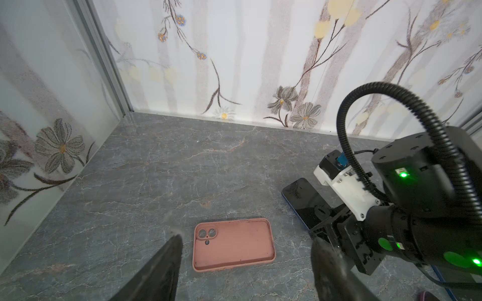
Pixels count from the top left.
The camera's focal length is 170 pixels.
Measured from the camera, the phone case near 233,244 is 31.9 cm away.
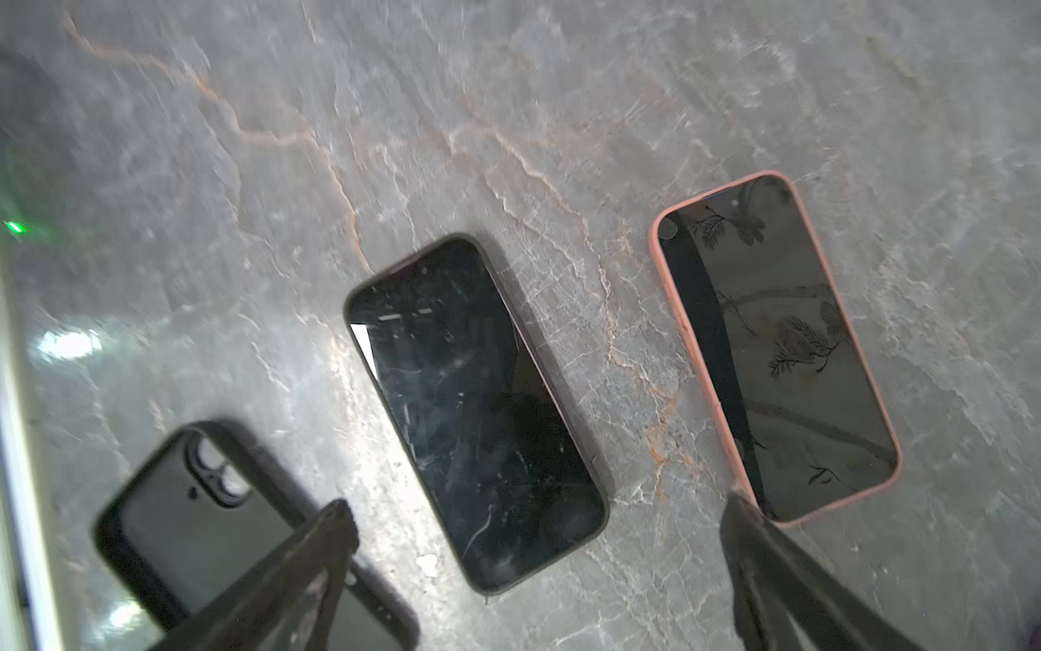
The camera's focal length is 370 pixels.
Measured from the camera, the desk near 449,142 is 19.5 cm away.
